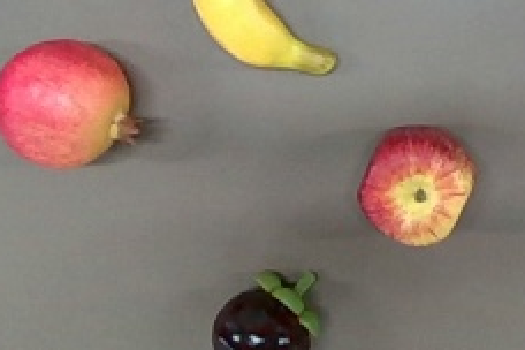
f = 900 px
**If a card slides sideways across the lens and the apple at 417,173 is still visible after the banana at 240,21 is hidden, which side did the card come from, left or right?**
Left.

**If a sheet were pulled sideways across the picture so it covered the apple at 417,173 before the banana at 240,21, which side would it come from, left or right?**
Right.

